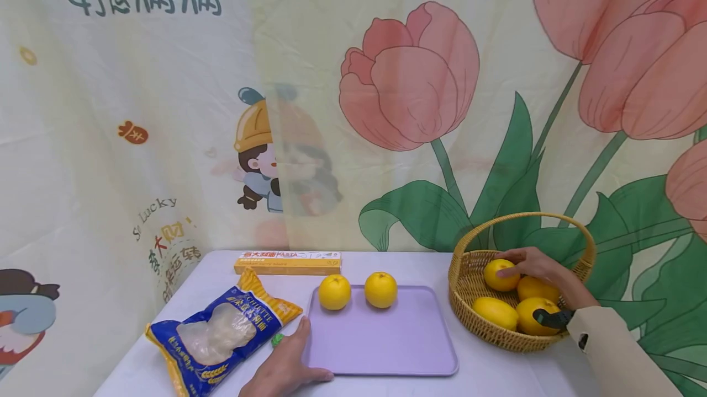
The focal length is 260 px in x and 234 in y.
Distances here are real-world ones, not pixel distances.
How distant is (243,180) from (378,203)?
0.356 meters

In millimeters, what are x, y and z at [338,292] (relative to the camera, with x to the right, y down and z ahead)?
(-35, 225, 565)

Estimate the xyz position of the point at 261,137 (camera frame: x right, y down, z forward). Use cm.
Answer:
(-22.1, -16.3, 61.5)

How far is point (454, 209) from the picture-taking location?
72.7cm

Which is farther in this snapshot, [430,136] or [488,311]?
[430,136]

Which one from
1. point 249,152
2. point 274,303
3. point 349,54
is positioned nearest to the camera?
point 349,54

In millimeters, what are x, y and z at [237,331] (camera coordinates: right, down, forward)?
(-222, 280, 494)

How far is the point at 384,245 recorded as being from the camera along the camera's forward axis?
78.8cm

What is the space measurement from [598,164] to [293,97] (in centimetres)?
71.9

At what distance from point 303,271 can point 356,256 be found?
0.523ft

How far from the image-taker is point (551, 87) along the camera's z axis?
0.531 m

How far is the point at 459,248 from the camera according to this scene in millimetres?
520

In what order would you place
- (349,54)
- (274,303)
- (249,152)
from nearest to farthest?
(349,54), (274,303), (249,152)

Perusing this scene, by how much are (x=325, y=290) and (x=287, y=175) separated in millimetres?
324

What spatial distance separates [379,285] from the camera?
572 mm

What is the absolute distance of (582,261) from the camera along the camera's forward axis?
0.520 meters

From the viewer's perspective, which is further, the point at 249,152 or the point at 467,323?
the point at 249,152

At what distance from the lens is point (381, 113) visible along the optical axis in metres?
0.571

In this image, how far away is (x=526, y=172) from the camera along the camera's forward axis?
2.099ft

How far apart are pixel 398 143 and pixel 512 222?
427 millimetres

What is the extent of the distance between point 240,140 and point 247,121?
53 millimetres

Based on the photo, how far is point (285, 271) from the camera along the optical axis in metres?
0.697

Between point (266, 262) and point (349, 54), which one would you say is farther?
point (266, 262)
